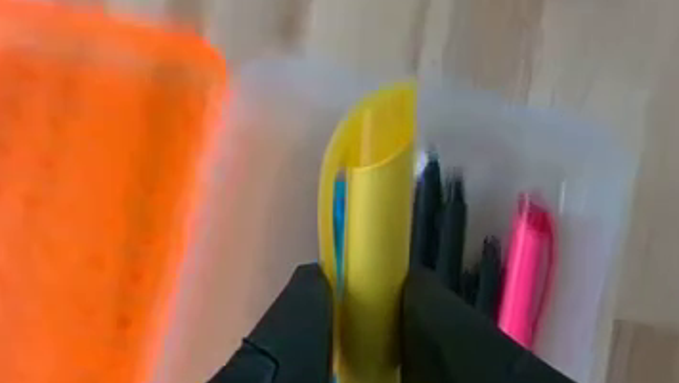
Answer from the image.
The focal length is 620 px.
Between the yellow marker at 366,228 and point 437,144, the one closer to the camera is the yellow marker at 366,228.
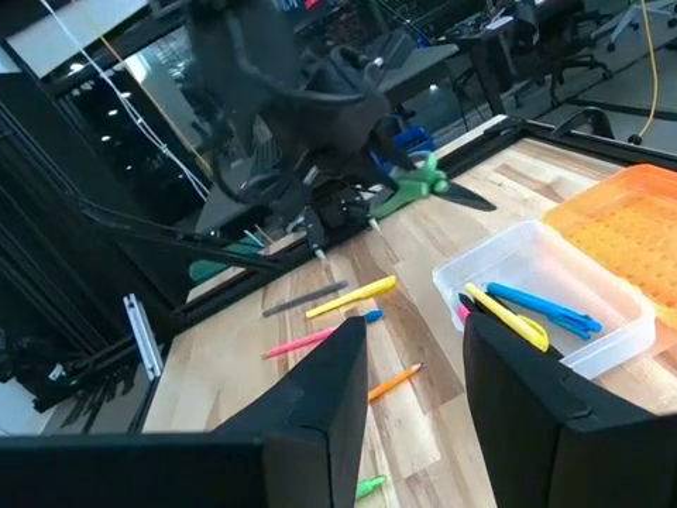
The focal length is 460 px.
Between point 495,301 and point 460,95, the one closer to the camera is point 495,301.
